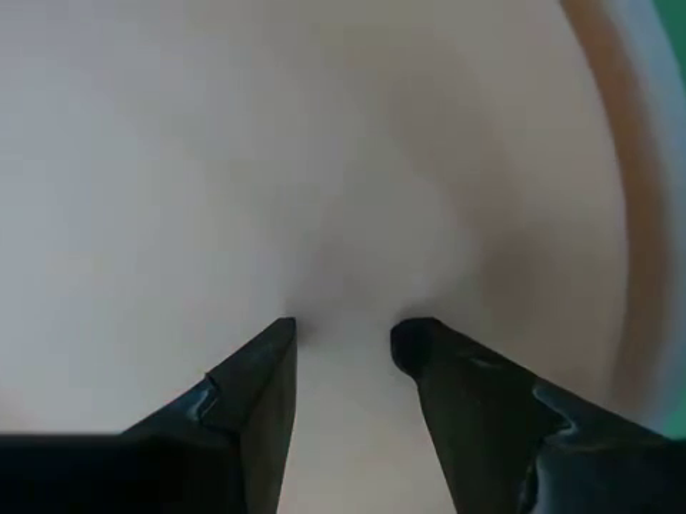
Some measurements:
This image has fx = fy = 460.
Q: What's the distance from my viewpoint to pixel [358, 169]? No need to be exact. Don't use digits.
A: one hundred one millimetres
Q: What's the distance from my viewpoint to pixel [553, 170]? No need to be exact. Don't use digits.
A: ninety-five millimetres
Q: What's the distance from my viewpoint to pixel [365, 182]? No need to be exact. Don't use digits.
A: one hundred one millimetres
